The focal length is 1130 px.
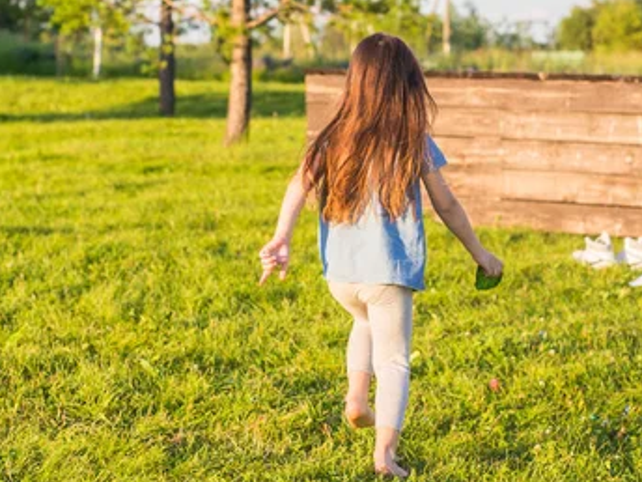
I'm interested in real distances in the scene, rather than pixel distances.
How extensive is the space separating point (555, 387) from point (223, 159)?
32.2 feet

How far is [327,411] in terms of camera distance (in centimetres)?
499

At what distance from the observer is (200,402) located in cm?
507

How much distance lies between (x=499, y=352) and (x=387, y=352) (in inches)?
68.1

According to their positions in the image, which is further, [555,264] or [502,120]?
[502,120]

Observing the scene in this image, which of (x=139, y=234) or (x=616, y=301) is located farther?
(x=139, y=234)

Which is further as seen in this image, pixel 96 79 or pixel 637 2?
pixel 637 2

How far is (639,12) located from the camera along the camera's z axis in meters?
42.6

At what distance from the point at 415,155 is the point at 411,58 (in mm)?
370

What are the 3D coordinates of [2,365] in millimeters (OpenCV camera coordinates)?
(-1573, 614, 5541)

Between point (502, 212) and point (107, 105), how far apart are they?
1602cm

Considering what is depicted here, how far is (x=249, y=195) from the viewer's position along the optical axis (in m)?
11.6

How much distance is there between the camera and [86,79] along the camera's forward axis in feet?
101

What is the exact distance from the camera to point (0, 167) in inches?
545

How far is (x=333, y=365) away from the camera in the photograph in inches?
224

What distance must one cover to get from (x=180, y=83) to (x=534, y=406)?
2660 centimetres

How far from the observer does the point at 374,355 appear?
4.32m

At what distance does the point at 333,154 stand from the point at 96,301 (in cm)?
293

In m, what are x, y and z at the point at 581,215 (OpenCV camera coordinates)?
(2.23, -0.22, 9.77)

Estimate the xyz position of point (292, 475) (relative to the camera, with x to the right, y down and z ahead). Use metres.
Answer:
(-0.11, 0.86, 4.20)

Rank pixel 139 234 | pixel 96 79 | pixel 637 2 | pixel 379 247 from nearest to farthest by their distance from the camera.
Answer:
pixel 379 247
pixel 139 234
pixel 96 79
pixel 637 2

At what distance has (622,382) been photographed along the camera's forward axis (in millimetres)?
5542

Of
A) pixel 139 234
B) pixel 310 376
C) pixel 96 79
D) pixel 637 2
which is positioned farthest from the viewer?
pixel 637 2
